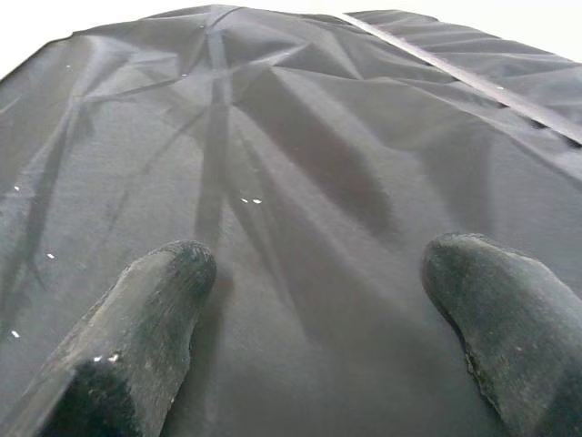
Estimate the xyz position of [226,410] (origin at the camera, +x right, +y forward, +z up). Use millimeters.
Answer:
(-15, 85, -45)

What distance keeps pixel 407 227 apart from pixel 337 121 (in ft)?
0.24

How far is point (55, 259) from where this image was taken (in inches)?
4.67

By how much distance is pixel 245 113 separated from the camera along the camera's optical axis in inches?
7.84

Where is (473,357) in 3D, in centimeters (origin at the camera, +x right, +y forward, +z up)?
(3.9, 7.9, -3.1)

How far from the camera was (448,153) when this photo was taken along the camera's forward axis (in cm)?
14.7

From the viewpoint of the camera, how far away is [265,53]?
259 millimetres

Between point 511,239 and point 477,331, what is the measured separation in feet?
0.15

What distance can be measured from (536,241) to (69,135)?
0.19 meters

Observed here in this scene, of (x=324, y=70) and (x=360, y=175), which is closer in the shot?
(x=360, y=175)

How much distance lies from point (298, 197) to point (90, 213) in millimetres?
78

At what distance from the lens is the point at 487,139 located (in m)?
0.15

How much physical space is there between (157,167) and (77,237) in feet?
0.15

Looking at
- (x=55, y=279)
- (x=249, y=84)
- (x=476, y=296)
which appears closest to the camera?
(x=476, y=296)

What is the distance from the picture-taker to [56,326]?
0.10m

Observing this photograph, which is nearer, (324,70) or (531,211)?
(531,211)

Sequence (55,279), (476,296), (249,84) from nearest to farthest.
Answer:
1. (476,296)
2. (55,279)
3. (249,84)

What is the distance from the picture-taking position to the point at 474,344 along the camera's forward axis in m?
0.08

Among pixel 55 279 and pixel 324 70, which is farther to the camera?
pixel 324 70

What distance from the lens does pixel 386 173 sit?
14.4 centimetres

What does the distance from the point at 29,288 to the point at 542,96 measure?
10.51 inches

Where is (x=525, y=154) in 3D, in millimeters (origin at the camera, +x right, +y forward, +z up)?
(90, 141, 23)

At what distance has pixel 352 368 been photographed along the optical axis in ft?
0.29
